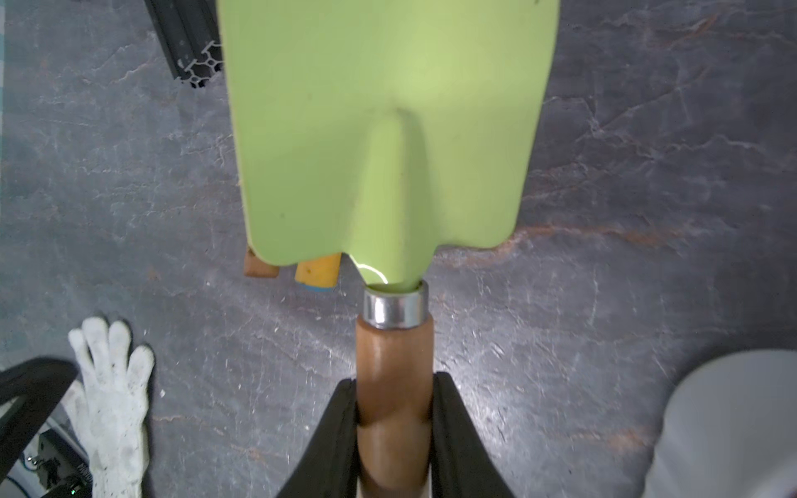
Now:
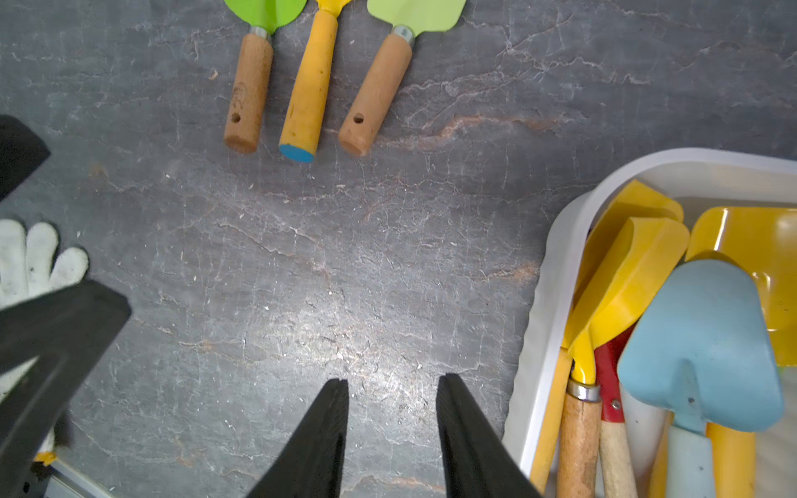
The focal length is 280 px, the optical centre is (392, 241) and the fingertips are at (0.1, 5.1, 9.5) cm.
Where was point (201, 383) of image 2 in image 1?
[253, 489]
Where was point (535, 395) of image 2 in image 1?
out of view
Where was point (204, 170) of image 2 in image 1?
[238, 280]
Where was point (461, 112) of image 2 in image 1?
[525, 220]
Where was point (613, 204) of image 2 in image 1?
out of view
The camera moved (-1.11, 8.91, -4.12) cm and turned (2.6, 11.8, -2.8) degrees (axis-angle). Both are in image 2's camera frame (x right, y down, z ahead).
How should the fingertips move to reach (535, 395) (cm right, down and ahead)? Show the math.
Same point in image 1: out of view, so can't triangulate
Estimated depth ≈ 14.4 cm
Right of the camera ≈ 7.4 cm
Down from the camera ≈ 7.4 cm
From the fingertips = (right, down, depth) - fingertips = (7.4, 7.4, 14.4) - (0.1, 5.1, 9.5) = (7.3, 2.3, 4.9) cm
Between the fingers? no
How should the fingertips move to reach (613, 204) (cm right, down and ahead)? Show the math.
Same point in image 1: out of view, so can't triangulate
Estimated depth ≈ 14.4 cm
Right of the camera = (x - centre x) * depth / focal length = (613 - 392) * 14.4 / 280 = 11.4 cm
Down from the camera = (y - centre y) * depth / focal length = (204 - 241) * 14.4 / 280 = -1.9 cm
From the fingertips = (right, down, depth) - fingertips = (11.4, -1.9, 14.4) - (0.1, 5.1, 9.5) = (11.3, -7.0, 4.9) cm
Between the fingers? no
